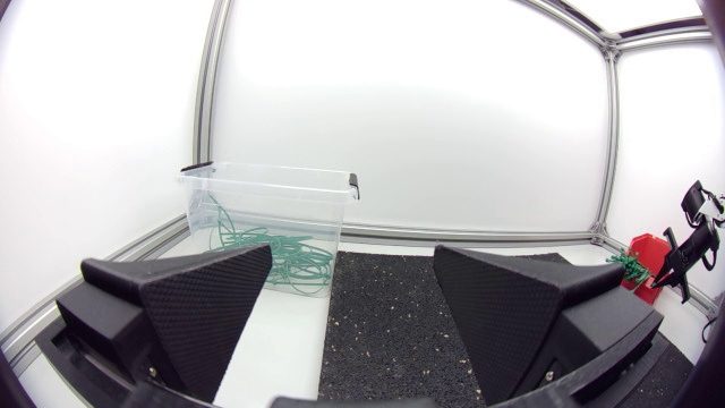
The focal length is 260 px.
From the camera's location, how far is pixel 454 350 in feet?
0.81

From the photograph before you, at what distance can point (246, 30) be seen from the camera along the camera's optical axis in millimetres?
549

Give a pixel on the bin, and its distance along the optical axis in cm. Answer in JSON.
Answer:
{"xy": [273, 193], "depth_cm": 32.2}

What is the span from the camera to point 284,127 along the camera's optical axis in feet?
1.98

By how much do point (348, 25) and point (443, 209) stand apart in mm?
531

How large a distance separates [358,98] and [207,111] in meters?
0.38

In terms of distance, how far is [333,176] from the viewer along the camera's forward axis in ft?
1.63

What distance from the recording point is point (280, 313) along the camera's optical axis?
1.044 ft

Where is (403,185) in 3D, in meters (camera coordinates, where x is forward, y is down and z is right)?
(0.632, 0.002, 0.130)

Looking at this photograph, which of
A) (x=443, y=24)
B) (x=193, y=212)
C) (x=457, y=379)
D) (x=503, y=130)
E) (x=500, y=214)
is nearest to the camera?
(x=457, y=379)

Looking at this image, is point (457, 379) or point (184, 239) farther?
point (184, 239)

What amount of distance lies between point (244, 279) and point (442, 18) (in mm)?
712

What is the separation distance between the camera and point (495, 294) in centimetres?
6.2

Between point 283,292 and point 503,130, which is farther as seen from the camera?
point 503,130

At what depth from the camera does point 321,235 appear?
1.129 feet

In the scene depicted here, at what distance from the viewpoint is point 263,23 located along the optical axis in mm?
546

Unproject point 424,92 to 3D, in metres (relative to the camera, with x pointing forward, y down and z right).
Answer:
(0.585, -0.227, 0.178)

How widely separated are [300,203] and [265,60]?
1.444 ft
